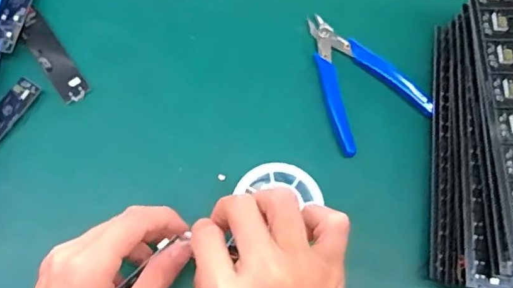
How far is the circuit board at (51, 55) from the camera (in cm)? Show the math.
Opposite edges: (26, 18), (81, 99)
Actual span ≈ 7.9 cm
Apparent span = √((81 − 26)² + (99 − 18)²) = 98 px
Focal length ≈ 500 px
Depth = focal length × actual span ÷ apparent span = 500 × 7.9 ÷ 98 = 40.3 cm
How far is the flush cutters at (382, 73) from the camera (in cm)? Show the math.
Opposite edges: (307, 20), (431, 115)
Actual span ≈ 12.4 cm
Apparent span = √((431 − 307)² + (115 − 20)²) = 156 px
Depth = focal length × actual span ÷ apparent span = 500 × 12.4 ÷ 156 = 39.7 cm
